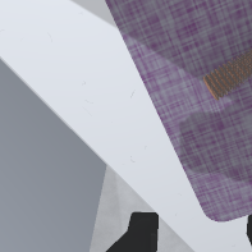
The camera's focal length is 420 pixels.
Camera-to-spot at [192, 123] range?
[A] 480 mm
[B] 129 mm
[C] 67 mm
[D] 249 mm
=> D
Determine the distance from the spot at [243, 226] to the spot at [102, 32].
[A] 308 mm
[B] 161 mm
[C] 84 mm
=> B
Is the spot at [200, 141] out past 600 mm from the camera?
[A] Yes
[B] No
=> B
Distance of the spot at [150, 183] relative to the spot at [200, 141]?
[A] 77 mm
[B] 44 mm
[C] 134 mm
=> B
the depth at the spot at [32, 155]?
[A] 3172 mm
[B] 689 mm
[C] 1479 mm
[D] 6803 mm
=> B
